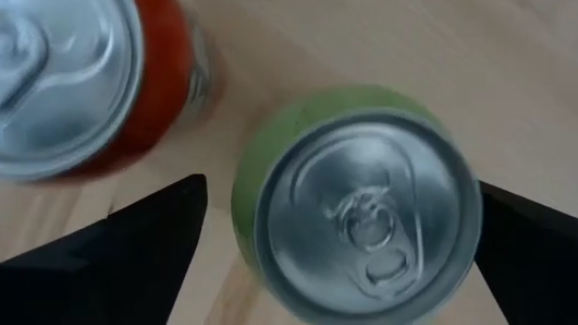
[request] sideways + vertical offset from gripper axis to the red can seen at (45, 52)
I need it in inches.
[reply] Left by 2.4 inches, then up by 1.8 inches
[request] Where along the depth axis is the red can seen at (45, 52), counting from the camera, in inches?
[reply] 2.7 inches
